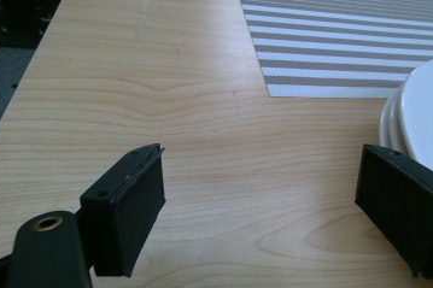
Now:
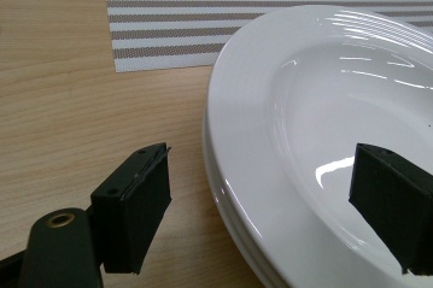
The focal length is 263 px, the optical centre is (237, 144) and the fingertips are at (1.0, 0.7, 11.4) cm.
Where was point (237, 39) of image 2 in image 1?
[414, 76]
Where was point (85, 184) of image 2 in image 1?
[262, 192]
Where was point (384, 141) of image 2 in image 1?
out of view
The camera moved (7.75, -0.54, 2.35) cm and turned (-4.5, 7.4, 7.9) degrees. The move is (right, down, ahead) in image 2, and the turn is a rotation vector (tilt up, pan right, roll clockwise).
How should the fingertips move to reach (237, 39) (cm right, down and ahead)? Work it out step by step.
Match in image 1: (414, 76)
Lens distortion: small
Without the rotation = (414, 76) rotated by (4.5, -7.4, -7.9) degrees = (361, 39)
Shift in x = 361 − 237 = 124 px
Pixels from centre = 361 − 237 = 124 px
Depth = (focal length × move right − pixels from centre × move ahead) / shift = (263 × 7.75 − 124 × 2.35) / 124 = (2038.25 − 291.4) / 124 = 1746.85 / 124 = 14.1 cm
Right of the camera = (x − centre x) × depth / focal length = (237 − 237) × 14.1 / 263 = 0.0 cm
Down from the camera = (y − centre y) × depth / focal length = (39 − 144) × 14.1 / 263 = -5.6 cm
Offset = (right, down, depth) − fingertips = (0.0, -5.6, 14.1) − (1.0, 0.7, 11.4) = (-1.0, -6.3, 2.7) cm
Would the fingertips close on that exact spot? no
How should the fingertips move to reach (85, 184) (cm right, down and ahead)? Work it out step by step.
Match in image 1: (262, 192)
Lens distortion: small
Without the rotation = (262, 192) rotated by (4.5, -7.4, -7.9) degrees = (233, 169)
Shift in x = 233 − 85 = 148 px
Pixels from centre = 233 − 237 = -4 px
Depth = (focal length × move right − pixels from centre × move ahead) / shift = (263 × 7.75 − (-4) × 2.35) / 148 = (2038.25 − (-9.4)) / 148 = 2047.65 / 148 = 13.8 cm
Right of the camera ≈ -8.1 cm
Down from the camera ≈ 2.1 cm
Offset = (right, down, depth) − fingertips = (-8.1, 2.1, 13.8) − (1.0, 0.7, 11.4) = (-9.1, 1.4, 2.4) cm
Would the fingertips close on that exact spot? no
